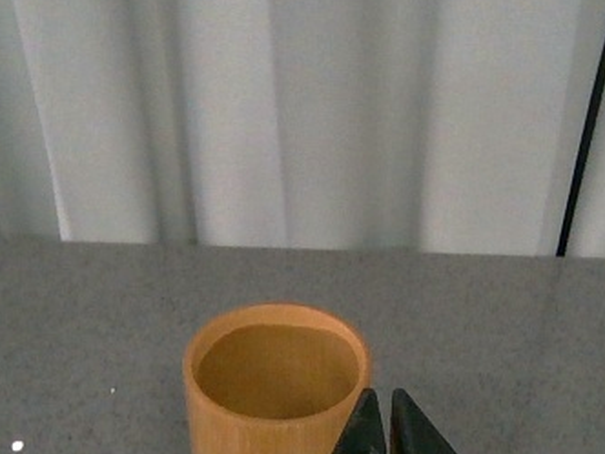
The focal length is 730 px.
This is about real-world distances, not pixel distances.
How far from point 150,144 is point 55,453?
285mm

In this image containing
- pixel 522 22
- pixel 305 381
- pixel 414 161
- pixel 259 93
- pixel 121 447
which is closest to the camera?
pixel 305 381

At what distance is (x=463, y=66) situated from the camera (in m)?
0.544

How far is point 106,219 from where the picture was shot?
644 mm

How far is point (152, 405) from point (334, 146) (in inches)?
9.98

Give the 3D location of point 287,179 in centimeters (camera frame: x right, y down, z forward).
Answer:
(-1.3, -3.9, 59.9)

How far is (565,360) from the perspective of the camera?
51.3cm

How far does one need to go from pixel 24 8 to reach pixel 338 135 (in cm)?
25.3

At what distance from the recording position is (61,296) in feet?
1.916

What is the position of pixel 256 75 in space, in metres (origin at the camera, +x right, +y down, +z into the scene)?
(-0.035, -0.114, 0.551)

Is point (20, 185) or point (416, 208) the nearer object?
point (416, 208)

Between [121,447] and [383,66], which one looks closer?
[121,447]

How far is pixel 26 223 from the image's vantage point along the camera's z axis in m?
0.710

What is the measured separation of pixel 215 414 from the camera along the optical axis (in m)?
0.286

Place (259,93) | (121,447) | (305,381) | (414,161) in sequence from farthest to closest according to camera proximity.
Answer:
(414,161) → (259,93) → (121,447) → (305,381)

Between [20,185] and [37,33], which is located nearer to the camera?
[37,33]

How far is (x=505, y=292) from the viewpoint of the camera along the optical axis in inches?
23.02

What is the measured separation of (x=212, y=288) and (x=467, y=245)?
224 mm

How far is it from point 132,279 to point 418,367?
24.9 cm

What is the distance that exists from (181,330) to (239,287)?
7.0cm

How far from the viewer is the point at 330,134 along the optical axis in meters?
0.590

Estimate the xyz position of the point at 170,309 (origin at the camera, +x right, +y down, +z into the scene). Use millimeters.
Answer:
(-103, 64, 568)

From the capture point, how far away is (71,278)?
0.607 meters
